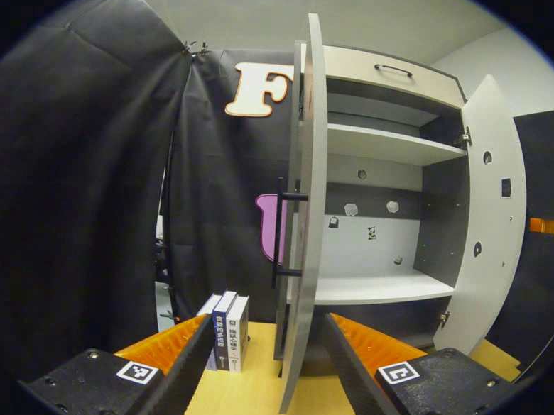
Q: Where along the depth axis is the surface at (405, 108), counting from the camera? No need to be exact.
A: 57 cm.
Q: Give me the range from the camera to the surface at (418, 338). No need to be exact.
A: 49 cm.
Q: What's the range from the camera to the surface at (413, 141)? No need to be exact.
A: 48 cm.
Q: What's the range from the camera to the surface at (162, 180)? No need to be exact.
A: 71 cm.
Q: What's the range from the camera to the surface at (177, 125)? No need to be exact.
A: 74 cm.
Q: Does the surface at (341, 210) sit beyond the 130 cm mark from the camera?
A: No.
